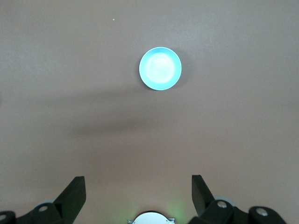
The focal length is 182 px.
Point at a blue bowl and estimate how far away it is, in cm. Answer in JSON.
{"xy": [161, 68], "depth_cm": 54.6}
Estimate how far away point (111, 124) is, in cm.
60.7
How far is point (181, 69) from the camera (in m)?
0.550
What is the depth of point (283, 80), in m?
0.548
